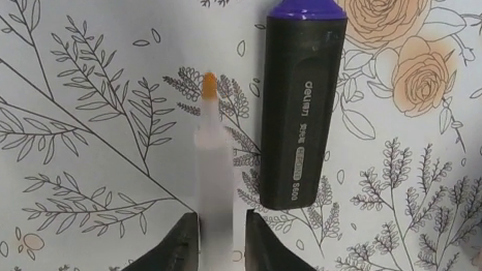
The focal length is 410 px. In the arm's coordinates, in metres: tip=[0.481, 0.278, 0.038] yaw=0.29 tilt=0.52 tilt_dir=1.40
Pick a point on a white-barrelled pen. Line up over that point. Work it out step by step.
White-barrelled pen: pixel (213, 174)
Spot straight below the gripper: (222, 220)
Error right in the image ≈ -0.001 m
Error up in the image ≈ 0.017 m
Image right, in the arm's axes = (cos(yaw), sin(yaw)) = (cos(0.29), sin(0.29)) = (0.958, 0.286)
Image up, in the arm's axes = (-sin(yaw), cos(yaw)) = (-0.286, 0.958)
Move = error right × image right + error up × image up = -0.001 × (0.958, 0.286) + 0.017 × (-0.286, 0.958) = (-0.006, 0.016) m
New position = tip + move = (0.481, 0.278) + (-0.006, 0.016) = (0.475, 0.294) m
Length of the move = √((-0.006)² + 0.016²) = 0.017 m
Lined up already (within 0.02 m)? 0.017 < 0.02, so yes
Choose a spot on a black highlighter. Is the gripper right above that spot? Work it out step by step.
Black highlighter: pixel (299, 112)
Spot straight below the gripper: (222, 220)
Error right in the image ≈ 0.029 m
Error up in the image ≈ 0.038 m
Image right, in the arm's axes = (cos(yaw), sin(yaw)) = (cos(0.29), sin(0.29)) = (0.958, 0.286)
Image up, in the arm's axes = (-sin(yaw), cos(yaw)) = (-0.286, 0.958)
Move = error right × image right + error up × image up = 0.029 × (0.958, 0.286) + 0.038 × (-0.286, 0.958) = (0.017, 0.045) m
New position = tip + move = (0.481, 0.278) + (0.017, 0.045) = (0.498, 0.323) m
Length of the move = √(0.017² + 0.045²) = 0.048 m
Lined up (within 0.02 m)? 0.048 ≥ 0.02, so no
